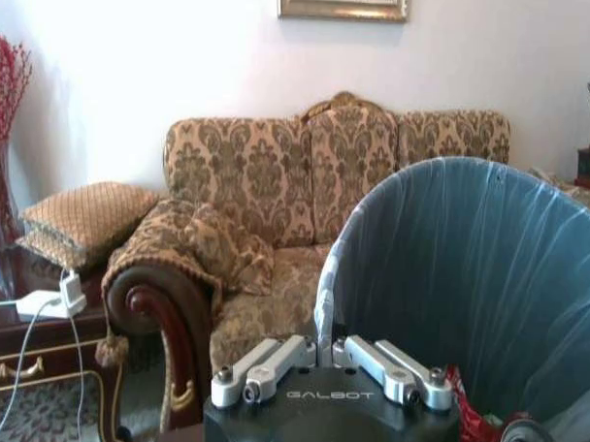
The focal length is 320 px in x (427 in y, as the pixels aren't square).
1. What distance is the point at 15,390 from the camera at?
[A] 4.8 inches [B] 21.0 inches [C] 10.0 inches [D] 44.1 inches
[D] 44.1 inches
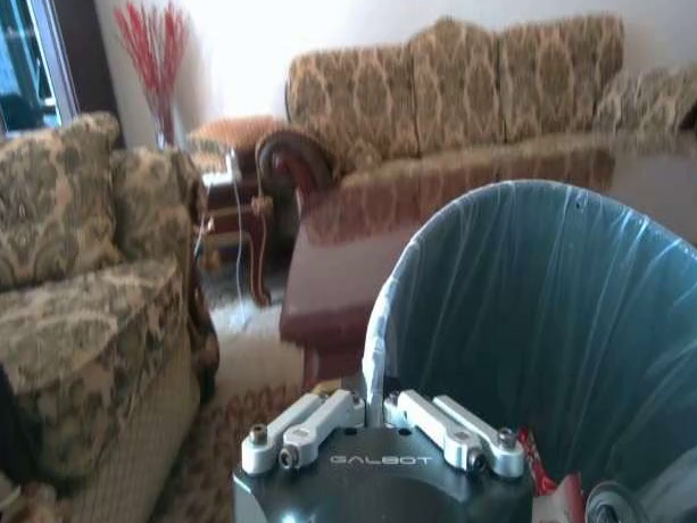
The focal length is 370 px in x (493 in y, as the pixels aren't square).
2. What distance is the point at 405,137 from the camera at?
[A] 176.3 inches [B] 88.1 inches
[B] 88.1 inches
